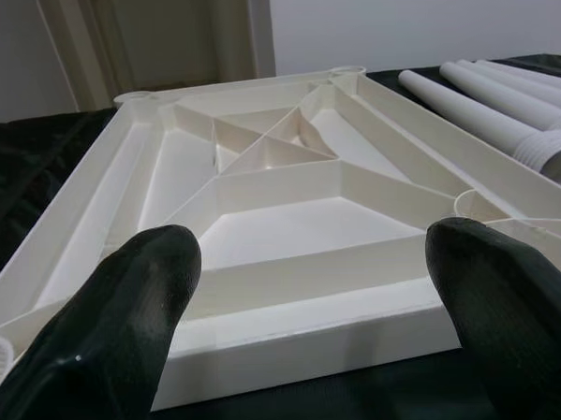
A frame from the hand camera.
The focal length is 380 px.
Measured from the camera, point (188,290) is 9.4 cm away.
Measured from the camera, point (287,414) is 14.3 cm away.
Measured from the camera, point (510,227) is 16.5 cm away.
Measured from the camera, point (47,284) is 18.1 cm away.
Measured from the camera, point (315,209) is 24.4 cm away.
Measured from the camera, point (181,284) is 8.8 cm away.
